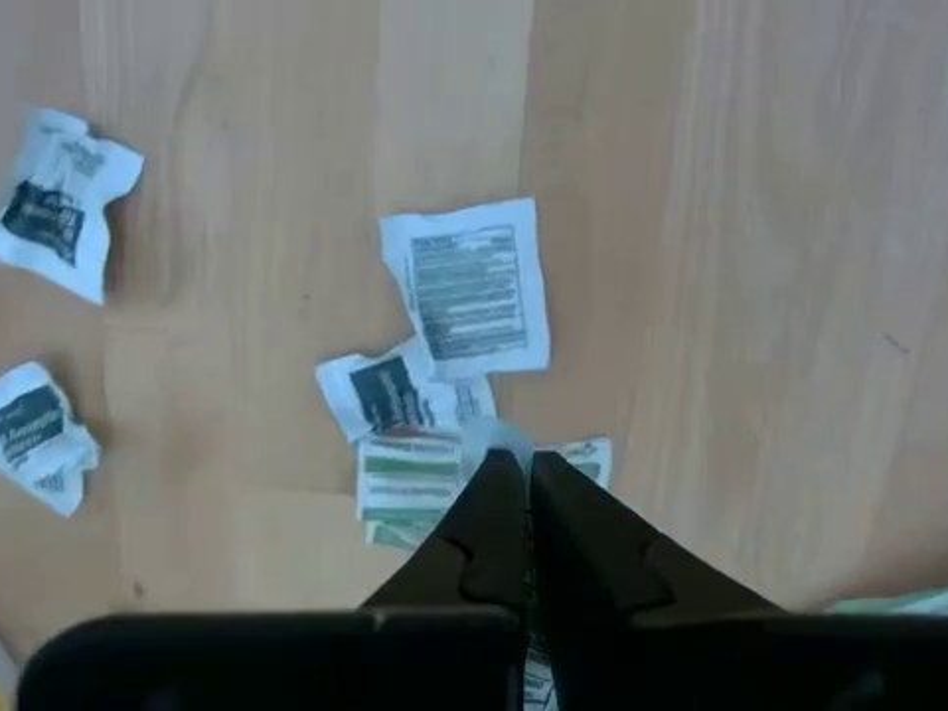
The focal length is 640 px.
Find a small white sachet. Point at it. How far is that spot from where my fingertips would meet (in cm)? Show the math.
Where the fingertips would meet: at (520, 473), depth ≈ 11.0 cm
Small white sachet: at (46, 234), depth ≈ 20.5 cm
Ahead = object depth - fingertip depth = 20.5 - 11.0 = 9.5 cm
Right of the fingertips ≈ -14.4 cm
Down from the fingertips ≈ -6.0 cm
Distance = sqrt(ahead^2 + right^2 + down^2) = sqrt(9.5^2 + (-14.4)^2 + (-6.0)^2) = 18.3 cm
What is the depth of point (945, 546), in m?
0.226
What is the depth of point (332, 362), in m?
0.217
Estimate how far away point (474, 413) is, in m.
0.219
